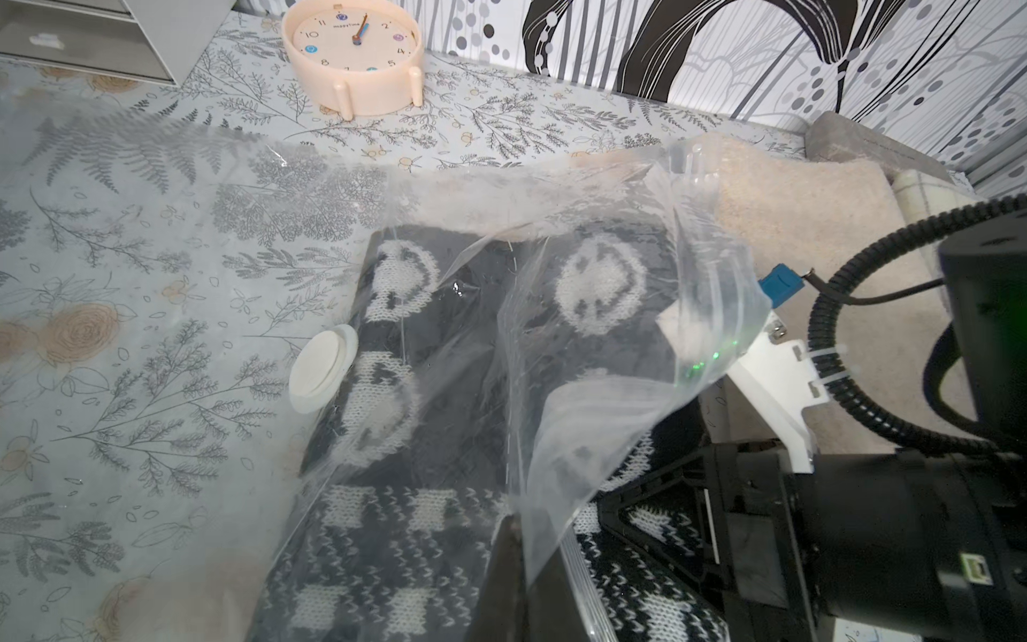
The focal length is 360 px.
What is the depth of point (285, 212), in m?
0.289
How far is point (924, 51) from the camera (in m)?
0.417
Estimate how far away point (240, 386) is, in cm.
23.1
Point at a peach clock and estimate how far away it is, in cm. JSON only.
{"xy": [354, 45], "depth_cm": 34.3}
